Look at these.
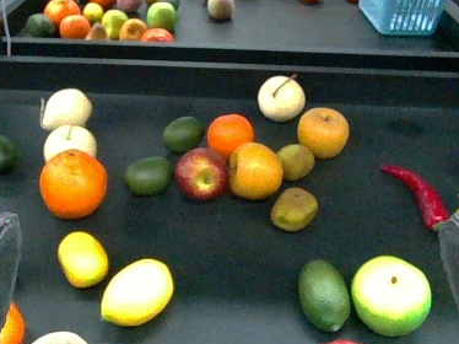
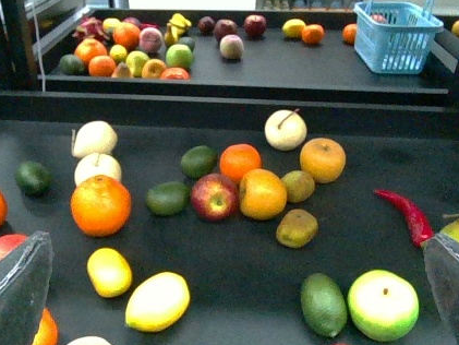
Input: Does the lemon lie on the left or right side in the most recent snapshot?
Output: Left
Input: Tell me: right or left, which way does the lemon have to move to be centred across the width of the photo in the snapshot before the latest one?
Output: Right
